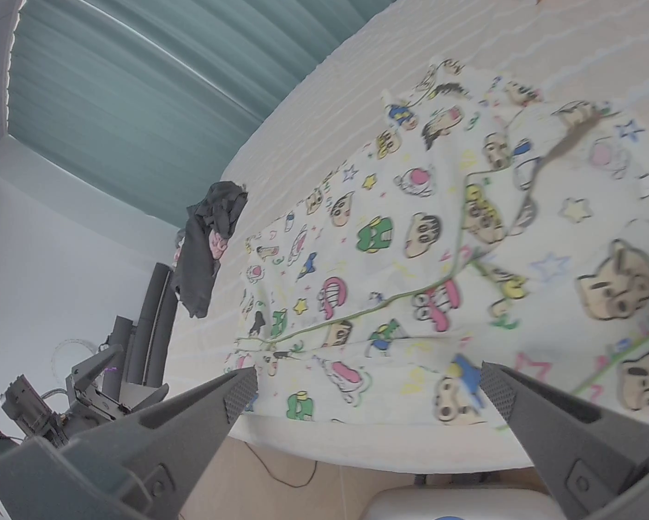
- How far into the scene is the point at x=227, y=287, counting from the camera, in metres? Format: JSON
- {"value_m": 0.587}
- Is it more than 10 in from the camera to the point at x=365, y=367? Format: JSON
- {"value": false}
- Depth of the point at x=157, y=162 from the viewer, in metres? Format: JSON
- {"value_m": 1.791}
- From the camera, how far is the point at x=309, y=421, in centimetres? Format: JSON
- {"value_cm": 24.2}
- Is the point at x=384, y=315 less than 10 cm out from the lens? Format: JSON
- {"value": false}
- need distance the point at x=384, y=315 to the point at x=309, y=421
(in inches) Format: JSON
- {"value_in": 6.1}
